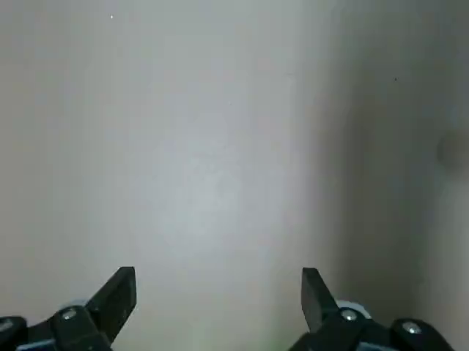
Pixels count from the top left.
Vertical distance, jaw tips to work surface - 42 centimetres
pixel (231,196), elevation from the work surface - 0 centimetres
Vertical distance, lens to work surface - 56 centimetres
